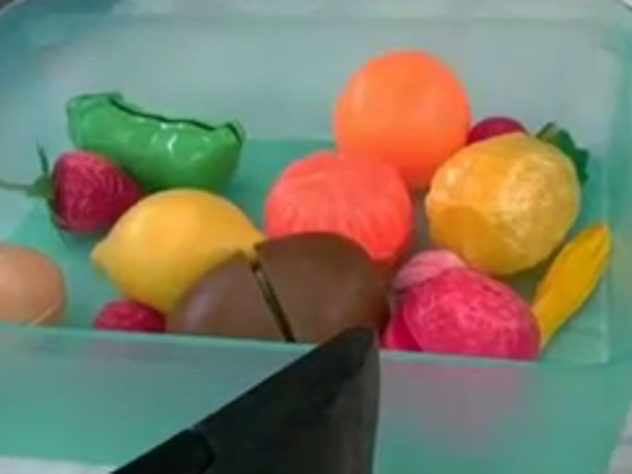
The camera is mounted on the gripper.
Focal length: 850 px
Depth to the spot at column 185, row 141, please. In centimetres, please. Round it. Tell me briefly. Roughly 35 centimeters from the viewpoint.
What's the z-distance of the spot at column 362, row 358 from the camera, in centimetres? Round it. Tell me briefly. It's roughly 10 centimeters from the lens.
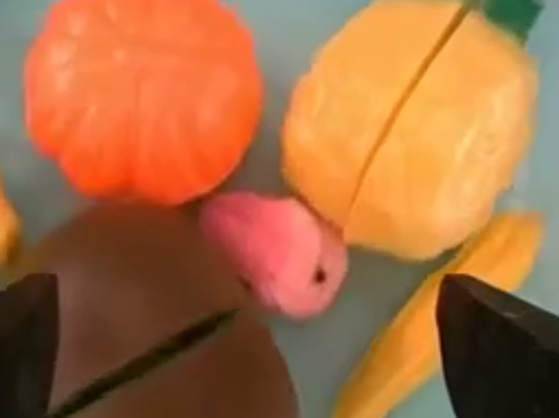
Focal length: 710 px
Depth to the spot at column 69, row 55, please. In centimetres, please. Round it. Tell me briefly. Roughly 14 centimeters from the viewpoint.
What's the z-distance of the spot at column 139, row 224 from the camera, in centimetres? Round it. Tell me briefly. It's roughly 13 centimeters from the lens.
